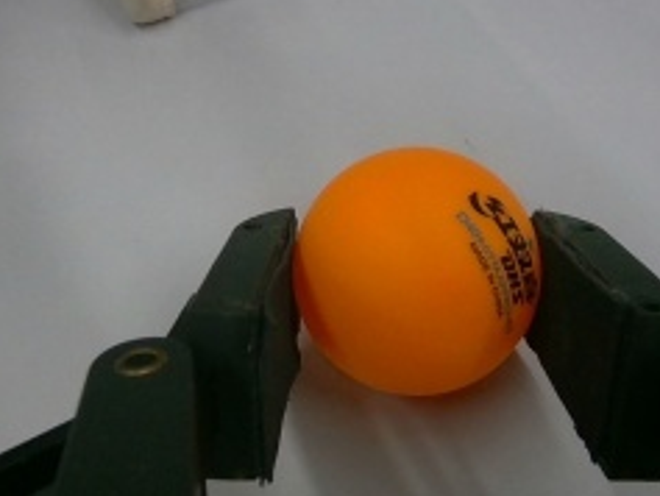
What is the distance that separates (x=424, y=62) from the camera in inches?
5.71

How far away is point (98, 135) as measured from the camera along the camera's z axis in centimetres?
13.7

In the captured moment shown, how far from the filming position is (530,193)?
12.8 centimetres

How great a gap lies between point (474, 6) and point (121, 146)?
94 mm

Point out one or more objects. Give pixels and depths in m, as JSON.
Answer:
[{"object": "orange ping-pong ball", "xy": [416, 268], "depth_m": 0.069}]

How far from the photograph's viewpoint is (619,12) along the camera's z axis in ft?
0.496

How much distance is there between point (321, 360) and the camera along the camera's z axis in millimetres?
113

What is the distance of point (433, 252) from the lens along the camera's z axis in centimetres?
6.9

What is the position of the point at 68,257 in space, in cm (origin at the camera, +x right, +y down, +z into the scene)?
(-5.2, 0.2, 12.4)

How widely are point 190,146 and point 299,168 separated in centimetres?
2.5

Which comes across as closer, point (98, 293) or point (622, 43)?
point (98, 293)

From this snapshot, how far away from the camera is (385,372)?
7.7 cm

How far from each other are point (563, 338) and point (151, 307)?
0.076 m

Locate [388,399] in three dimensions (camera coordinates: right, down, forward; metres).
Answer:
(0.011, 0.027, 0.110)

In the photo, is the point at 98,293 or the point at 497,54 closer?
the point at 98,293

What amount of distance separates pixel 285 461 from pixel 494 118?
3.39 inches

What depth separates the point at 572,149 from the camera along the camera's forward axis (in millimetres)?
133

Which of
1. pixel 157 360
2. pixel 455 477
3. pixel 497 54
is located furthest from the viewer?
pixel 497 54
